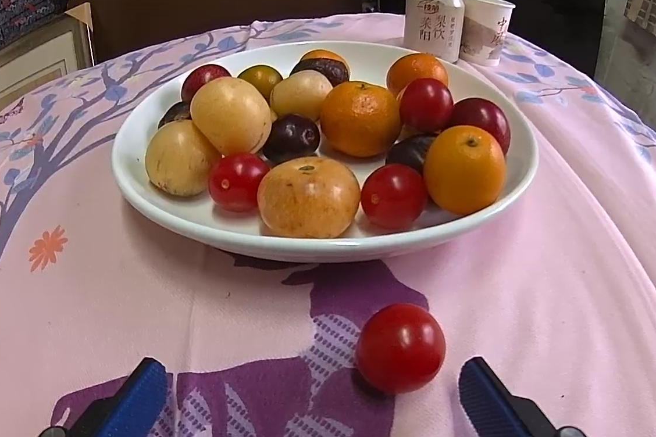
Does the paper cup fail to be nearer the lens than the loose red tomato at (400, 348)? Yes
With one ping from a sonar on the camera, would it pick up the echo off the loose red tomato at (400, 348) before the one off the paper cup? Yes
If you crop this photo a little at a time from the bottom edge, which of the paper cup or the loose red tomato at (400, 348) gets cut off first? The loose red tomato
